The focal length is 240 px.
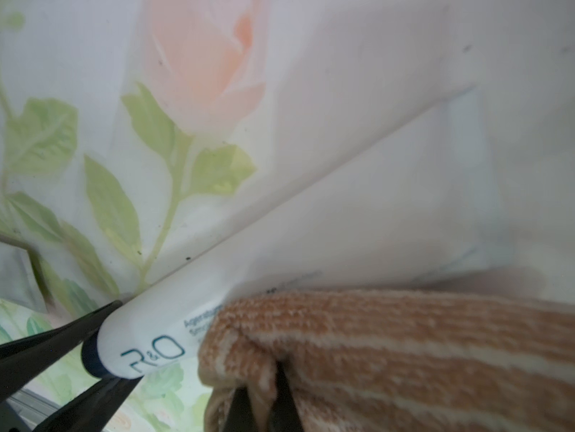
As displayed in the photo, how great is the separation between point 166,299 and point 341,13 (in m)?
0.106

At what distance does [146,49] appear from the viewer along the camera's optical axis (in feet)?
0.250

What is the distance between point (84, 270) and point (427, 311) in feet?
0.542

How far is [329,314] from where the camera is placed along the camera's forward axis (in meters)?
0.075

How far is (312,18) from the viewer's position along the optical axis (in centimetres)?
6.5

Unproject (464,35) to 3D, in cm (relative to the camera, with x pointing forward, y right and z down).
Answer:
(6.2, 4.1, -3.9)

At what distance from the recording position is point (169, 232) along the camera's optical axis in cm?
10.3

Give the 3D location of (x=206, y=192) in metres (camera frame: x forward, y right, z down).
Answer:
(0.092, -0.032, -0.008)

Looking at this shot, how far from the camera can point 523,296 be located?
82 millimetres

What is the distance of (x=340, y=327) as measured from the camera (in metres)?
0.073

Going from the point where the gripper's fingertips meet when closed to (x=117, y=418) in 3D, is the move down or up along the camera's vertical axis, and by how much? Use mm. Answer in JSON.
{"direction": "down", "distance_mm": 109}

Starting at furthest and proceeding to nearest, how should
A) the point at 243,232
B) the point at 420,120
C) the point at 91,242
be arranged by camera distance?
the point at 91,242 → the point at 243,232 → the point at 420,120

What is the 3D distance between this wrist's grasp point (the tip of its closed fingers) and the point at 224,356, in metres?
0.024

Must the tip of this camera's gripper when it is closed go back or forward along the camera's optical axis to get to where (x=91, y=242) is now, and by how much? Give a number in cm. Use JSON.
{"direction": "forward", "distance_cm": 2.4}

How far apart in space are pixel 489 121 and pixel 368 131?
0.092 ft

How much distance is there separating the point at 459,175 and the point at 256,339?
75mm

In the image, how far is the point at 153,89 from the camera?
0.080m

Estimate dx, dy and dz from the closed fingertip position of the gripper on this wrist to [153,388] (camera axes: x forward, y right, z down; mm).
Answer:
(62, -83, 58)

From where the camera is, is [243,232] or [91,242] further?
[91,242]

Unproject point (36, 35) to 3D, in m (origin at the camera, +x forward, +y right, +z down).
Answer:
(0.081, -0.093, -0.062)

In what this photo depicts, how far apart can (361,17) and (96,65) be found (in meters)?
0.089

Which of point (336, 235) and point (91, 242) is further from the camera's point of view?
point (91, 242)

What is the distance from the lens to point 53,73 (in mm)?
86

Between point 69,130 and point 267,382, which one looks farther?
point 69,130

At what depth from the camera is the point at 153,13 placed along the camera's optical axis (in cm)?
7.2

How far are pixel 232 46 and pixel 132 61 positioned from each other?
0.037 metres

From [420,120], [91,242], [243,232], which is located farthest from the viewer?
[91,242]
